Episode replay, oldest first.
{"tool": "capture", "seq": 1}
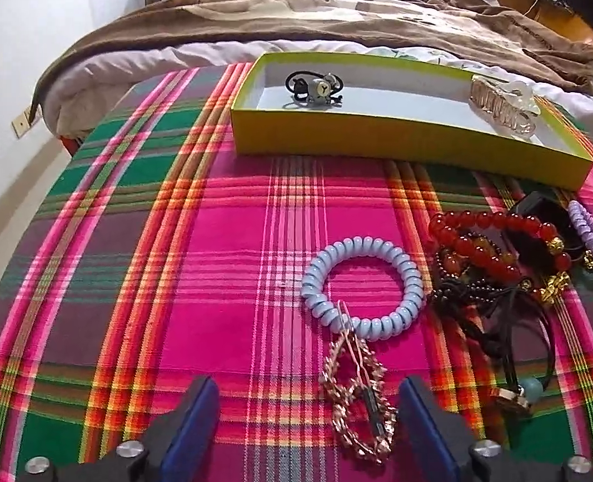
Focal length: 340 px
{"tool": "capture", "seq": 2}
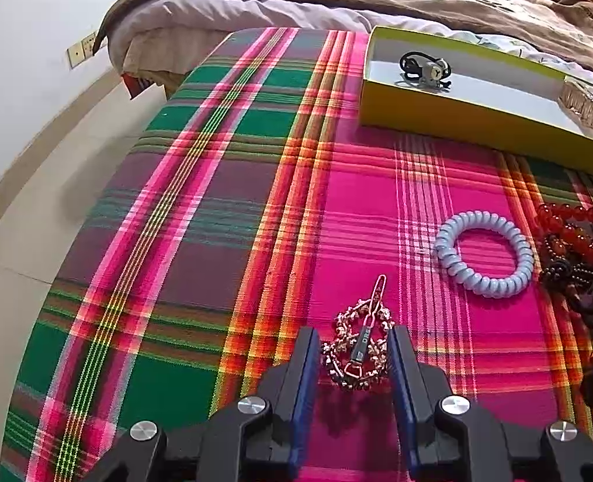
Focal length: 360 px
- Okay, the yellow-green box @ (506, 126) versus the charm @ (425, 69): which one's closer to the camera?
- The yellow-green box
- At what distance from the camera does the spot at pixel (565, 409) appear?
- 109 millimeters
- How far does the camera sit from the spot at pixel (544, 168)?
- 214 millimeters
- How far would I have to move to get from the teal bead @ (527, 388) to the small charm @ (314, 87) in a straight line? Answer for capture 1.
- 251 millimeters
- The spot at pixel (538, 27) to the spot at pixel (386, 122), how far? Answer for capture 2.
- 982 millimeters
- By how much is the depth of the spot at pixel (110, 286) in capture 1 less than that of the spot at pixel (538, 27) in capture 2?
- 589 millimeters
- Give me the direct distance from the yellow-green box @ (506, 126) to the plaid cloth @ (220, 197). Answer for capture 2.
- 190 millimeters
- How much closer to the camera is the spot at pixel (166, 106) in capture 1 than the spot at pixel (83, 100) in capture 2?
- 943 millimeters
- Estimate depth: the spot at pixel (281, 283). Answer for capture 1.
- 152 millimeters
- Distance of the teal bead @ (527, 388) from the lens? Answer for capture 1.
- 102 millimeters
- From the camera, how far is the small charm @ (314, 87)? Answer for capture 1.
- 258 millimeters
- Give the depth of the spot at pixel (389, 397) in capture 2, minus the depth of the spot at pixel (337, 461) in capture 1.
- 23 millimeters
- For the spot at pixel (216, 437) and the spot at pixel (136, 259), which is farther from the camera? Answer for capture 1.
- The spot at pixel (136, 259)
